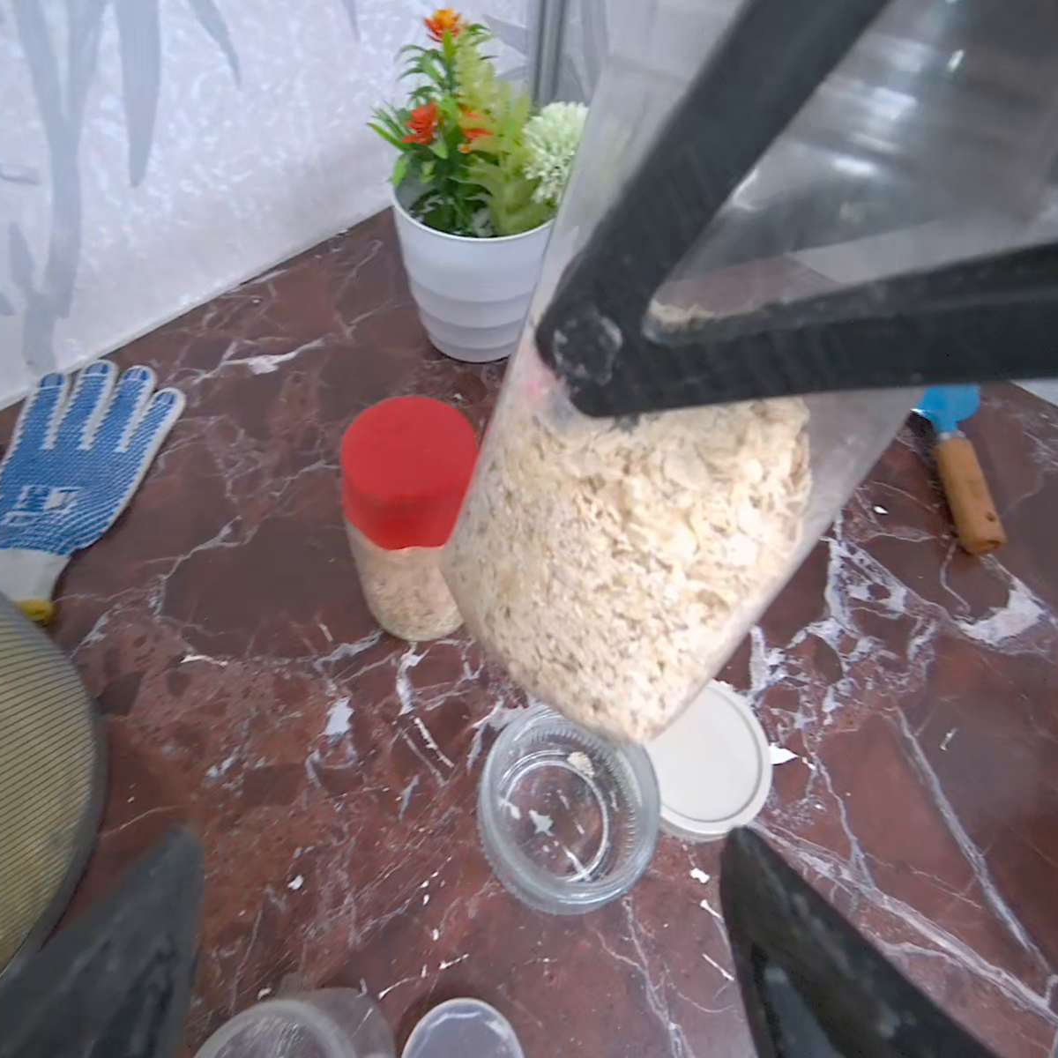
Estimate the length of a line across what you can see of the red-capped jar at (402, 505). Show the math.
Physical span ≈ 12.9 cm
Endpoints: (391, 633), (413, 397)
Span in pixels = sqrt((413 - 391)^2 + (633 - 397)^2) = 237 px
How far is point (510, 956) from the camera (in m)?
0.282
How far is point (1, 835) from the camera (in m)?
0.245
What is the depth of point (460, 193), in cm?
41.2
